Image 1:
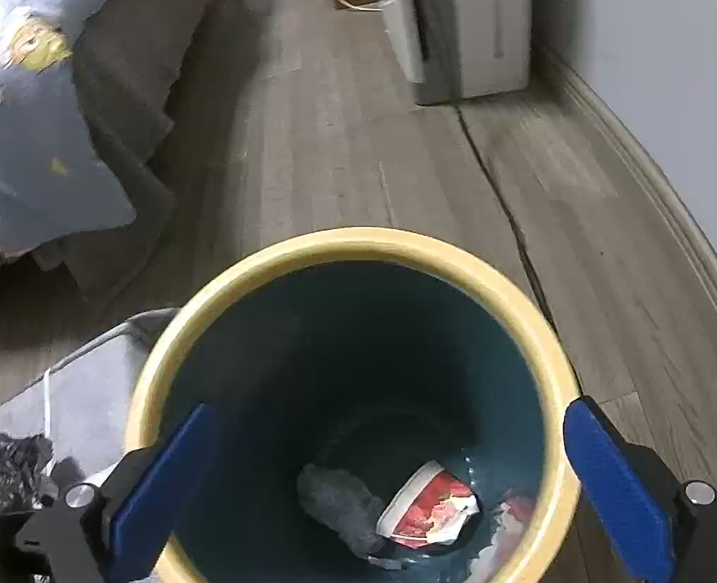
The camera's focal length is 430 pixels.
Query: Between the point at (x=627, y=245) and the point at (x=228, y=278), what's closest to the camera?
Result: The point at (x=228, y=278)
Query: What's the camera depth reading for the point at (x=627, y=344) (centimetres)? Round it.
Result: 45 centimeters
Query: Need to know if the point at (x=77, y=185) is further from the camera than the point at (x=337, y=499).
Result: Yes
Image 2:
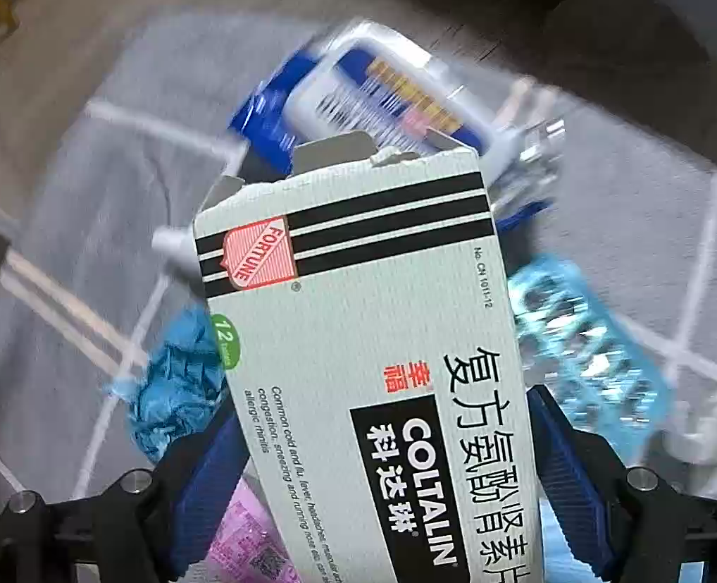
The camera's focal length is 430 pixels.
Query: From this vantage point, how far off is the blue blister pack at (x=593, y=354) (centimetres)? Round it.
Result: 17 centimeters
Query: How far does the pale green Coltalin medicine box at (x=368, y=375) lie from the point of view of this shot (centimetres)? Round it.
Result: 10 centimeters
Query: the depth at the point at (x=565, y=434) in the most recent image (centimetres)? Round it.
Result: 9 centimeters
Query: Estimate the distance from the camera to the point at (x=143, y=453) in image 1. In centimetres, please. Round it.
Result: 8 centimeters
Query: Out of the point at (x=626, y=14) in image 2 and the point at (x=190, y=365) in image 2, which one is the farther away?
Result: The point at (x=626, y=14) in image 2
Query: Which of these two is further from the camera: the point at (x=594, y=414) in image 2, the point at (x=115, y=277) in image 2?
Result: The point at (x=115, y=277) in image 2
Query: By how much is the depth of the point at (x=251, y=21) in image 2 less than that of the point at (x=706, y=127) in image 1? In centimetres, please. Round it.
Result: 10 centimeters
